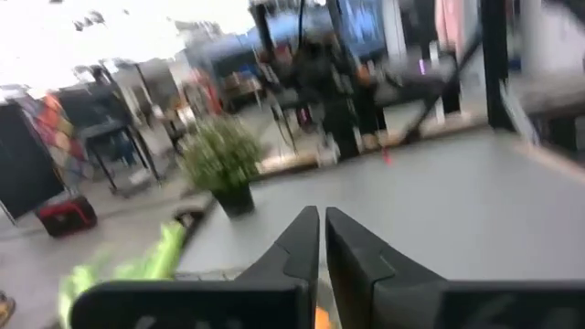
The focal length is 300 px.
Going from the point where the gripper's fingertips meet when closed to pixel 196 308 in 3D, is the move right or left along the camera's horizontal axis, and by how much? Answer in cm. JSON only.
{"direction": "left", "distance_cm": 2.2}

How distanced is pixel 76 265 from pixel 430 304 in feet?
10.06

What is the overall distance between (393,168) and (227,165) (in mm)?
331

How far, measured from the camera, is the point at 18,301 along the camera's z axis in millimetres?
2151

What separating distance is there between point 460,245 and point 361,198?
191 mm

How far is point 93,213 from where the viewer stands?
3311mm

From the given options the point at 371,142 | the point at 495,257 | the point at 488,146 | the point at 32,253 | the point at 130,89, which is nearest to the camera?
the point at 495,257

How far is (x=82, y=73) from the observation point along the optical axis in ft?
11.54

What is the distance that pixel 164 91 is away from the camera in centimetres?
373.3

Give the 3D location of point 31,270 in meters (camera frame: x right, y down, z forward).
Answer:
(-2.283, 0.891, 2.540)

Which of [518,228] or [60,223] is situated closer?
[518,228]

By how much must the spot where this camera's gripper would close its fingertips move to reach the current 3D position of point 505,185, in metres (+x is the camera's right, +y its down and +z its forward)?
(0.311, 0.008, 0.337)

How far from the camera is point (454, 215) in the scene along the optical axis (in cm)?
42.0

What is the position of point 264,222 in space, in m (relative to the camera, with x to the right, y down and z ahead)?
(-0.058, 0.104, 0.560)

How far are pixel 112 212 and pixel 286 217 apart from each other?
11.118 ft

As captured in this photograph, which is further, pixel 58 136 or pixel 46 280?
pixel 58 136

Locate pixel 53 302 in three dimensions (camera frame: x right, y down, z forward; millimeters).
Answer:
(-1646, 925, 1996)

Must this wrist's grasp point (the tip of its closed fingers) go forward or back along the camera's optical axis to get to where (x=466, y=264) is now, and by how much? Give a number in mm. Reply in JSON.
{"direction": "forward", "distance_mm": 230}

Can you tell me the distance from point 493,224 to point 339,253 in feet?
1.29

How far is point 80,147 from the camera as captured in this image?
377.8cm

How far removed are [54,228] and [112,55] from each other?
2.08 meters

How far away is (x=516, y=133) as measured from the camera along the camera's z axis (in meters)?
0.57

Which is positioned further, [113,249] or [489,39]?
[113,249]

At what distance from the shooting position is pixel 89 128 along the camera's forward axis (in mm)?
3705

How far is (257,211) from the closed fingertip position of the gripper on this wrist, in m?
0.51

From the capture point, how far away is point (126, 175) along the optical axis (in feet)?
13.04

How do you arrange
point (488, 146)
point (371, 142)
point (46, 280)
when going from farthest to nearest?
1. point (46, 280)
2. point (371, 142)
3. point (488, 146)
